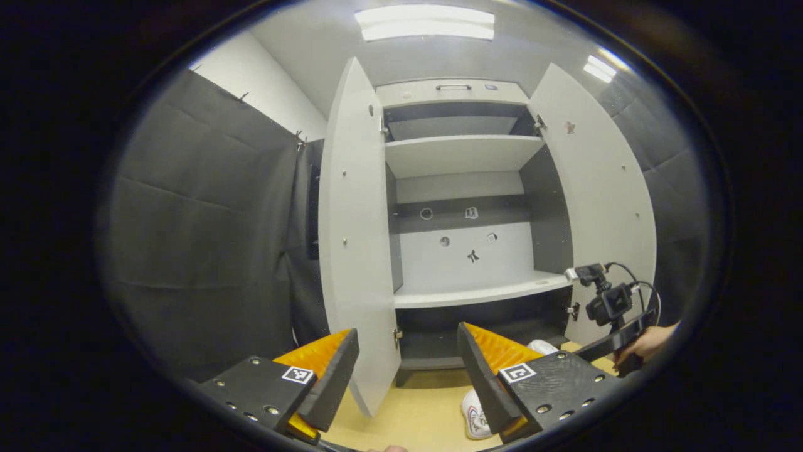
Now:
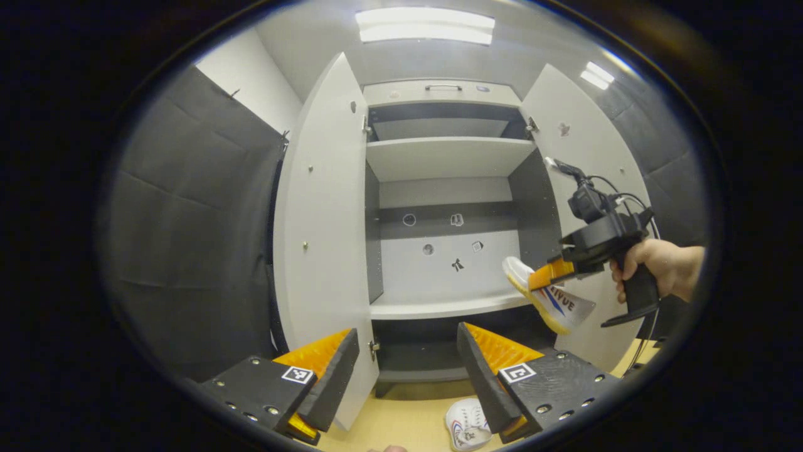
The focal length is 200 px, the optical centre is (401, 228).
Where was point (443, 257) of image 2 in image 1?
[459, 248]
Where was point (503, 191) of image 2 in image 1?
[515, 185]
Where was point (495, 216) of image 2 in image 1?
[508, 209]
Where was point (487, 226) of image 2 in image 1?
[500, 219]
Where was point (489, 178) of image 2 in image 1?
[500, 172]
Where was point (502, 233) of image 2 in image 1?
[515, 225]
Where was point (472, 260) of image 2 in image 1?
[487, 251]
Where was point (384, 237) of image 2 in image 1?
[403, 231]
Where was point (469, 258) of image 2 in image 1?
[484, 249]
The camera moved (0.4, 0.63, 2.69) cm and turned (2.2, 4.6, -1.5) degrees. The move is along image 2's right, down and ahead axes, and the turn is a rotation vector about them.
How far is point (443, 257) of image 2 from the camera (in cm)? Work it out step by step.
Match in image 1: (459, 248)
Lens distortion: small
Corrected for the turn = (459, 248) rotated by (-2.2, -4.6, 1.5) degrees = (442, 257)
Disparity in x = 442 − 443 = -1 px, too small to triangulate
Depth by eye ≈ 62.1 cm
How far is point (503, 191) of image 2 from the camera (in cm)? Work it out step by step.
Match in image 1: (515, 185)
Lens distortion: too large to triangulate
Depth by eye ≈ 64.0 cm
